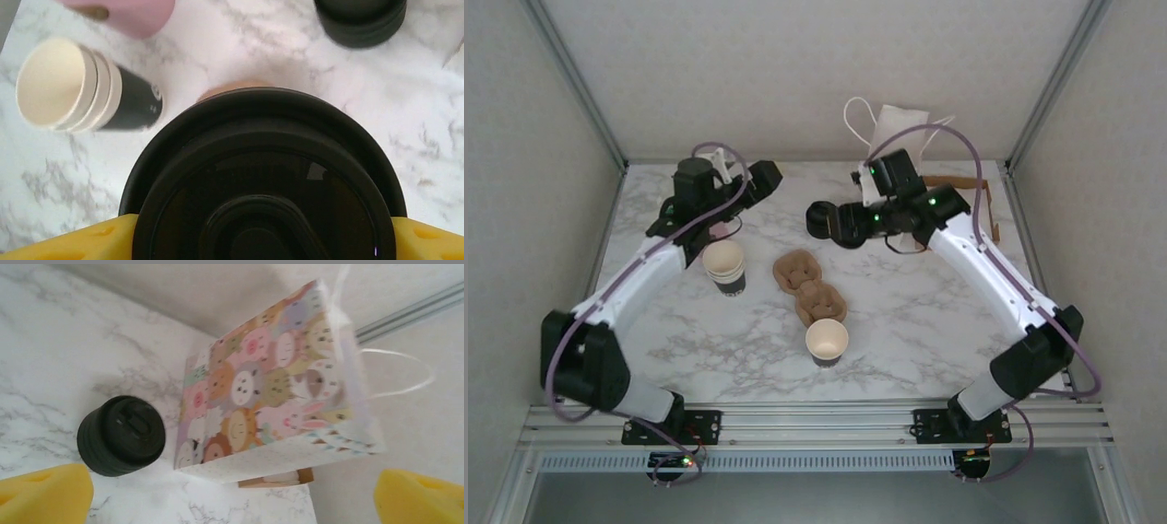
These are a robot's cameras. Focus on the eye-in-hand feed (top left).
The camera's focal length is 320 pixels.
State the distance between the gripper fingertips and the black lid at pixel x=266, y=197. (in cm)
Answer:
1.9 centimetres
